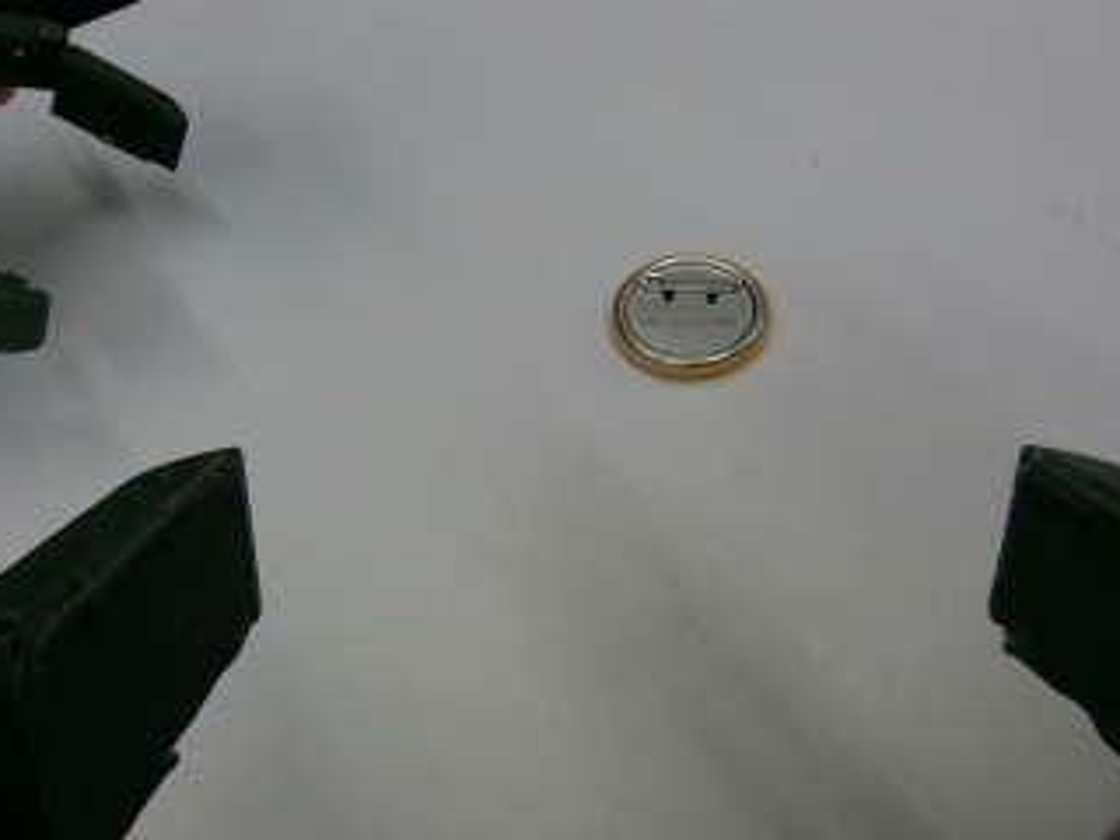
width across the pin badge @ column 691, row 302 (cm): 4
